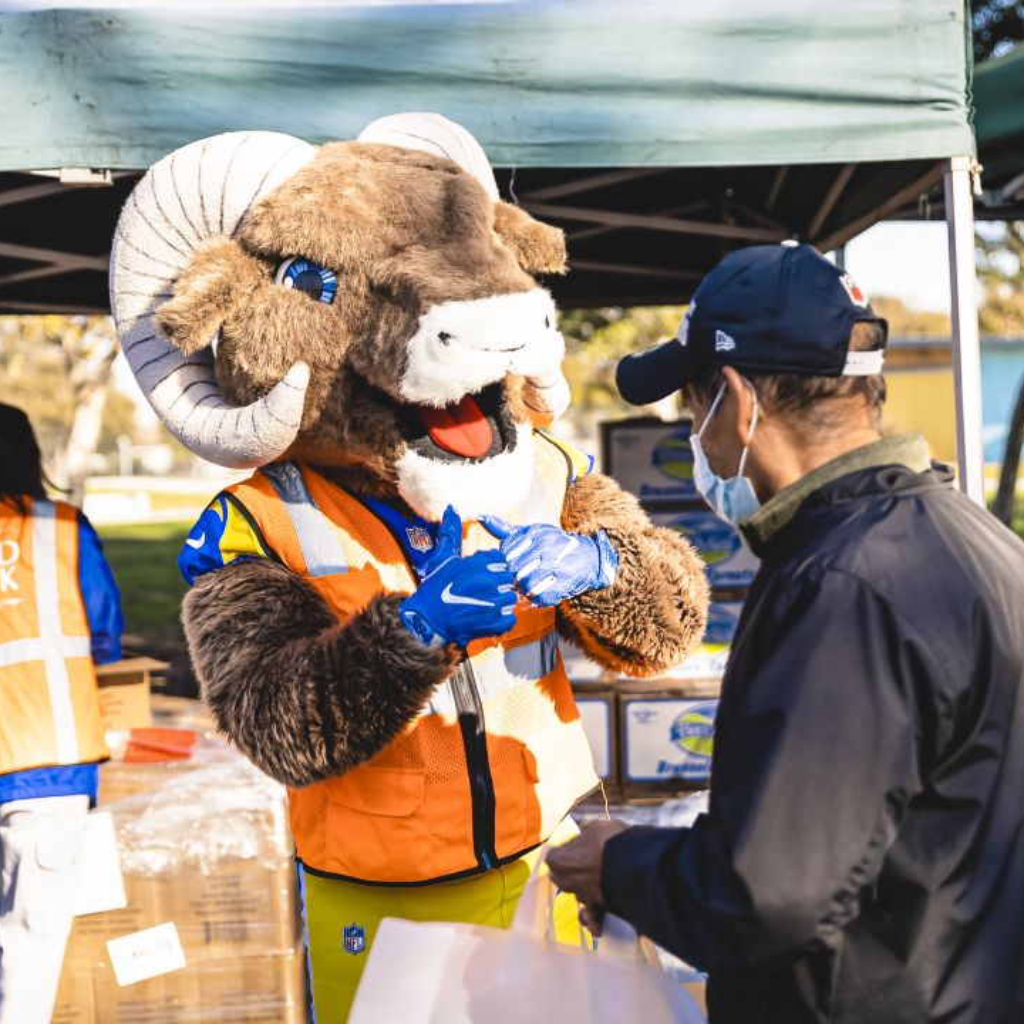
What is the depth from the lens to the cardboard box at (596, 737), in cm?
502.0
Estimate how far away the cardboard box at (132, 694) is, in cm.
533.2
